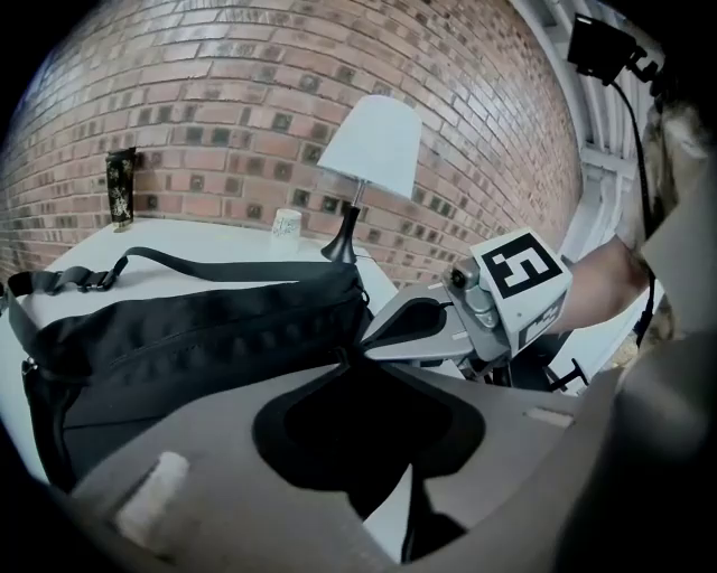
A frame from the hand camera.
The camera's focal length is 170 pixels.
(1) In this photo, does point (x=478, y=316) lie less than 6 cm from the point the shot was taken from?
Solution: no
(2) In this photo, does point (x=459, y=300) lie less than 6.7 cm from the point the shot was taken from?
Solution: no
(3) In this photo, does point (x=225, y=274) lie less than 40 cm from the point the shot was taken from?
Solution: yes
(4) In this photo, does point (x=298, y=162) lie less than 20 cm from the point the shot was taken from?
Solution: no
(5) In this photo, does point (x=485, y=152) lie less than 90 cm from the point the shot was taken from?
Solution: yes
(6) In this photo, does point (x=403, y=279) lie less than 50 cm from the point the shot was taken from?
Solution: no
